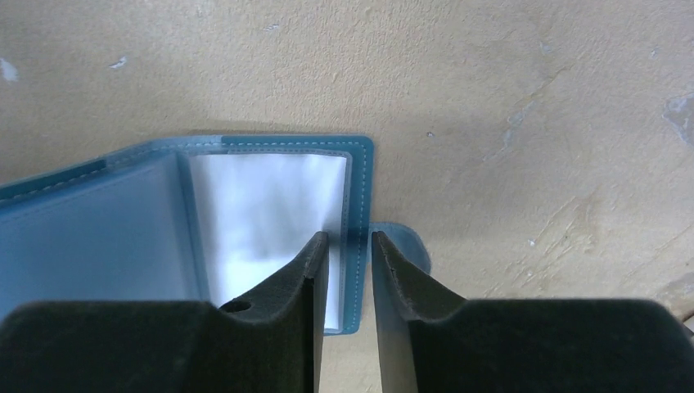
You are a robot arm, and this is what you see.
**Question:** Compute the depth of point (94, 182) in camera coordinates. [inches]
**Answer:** Around 4.6 inches.

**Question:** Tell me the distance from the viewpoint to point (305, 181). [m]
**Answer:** Around 0.149 meters.

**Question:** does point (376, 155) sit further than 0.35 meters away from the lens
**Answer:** No.

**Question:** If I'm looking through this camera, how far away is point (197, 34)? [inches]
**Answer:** Around 4.8 inches.

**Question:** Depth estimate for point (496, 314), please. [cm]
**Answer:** Around 3.3 centimeters.

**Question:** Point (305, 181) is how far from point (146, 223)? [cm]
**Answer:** Around 6.2 centimeters.

